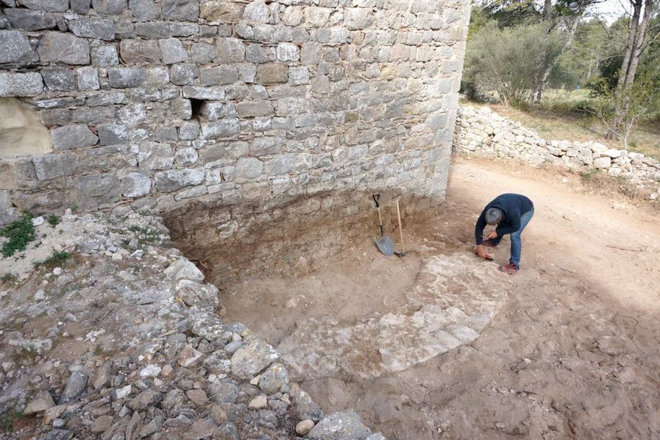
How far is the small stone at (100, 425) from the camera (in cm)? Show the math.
Edge pixels: (91, 432), (112, 416)
Real span ≈ 13.1 cm
Span in the image = sqrt((112 - 91)^2 + (432 - 416)^2) = 26 px
Focal length ≈ 400 px
Depth = focal length * real span / span in the image = 400 * 13.1 / 26 = 201.5 cm
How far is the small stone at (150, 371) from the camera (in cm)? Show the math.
Edge pixels: (139, 372), (161, 371)
Real span ≈ 12.8 cm
Span in the image = sqrt((161 - 139)^2 + (372 - 371)^2) = 22 px
Depth = focal length * real span / span in the image = 400 * 12.8 / 22 = 232.7 cm
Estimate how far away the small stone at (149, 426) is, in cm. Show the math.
Edge pixels: (139, 437), (162, 417)
Real span ≈ 15.4 cm
Span in the image = sqrt((162 - 139)^2 + (437 - 417)^2) = 30 px
Depth = focal length * real span / span in the image = 400 * 15.4 / 30 = 205.3 cm
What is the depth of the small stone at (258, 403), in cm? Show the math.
Edge pixels: (248, 404), (267, 404)
Real span ≈ 11.0 cm
Span in the image = 267 - 248 = 19 px
Depth = focal length * real span / span in the image = 400 * 11.0 / 19 = 231.6 cm
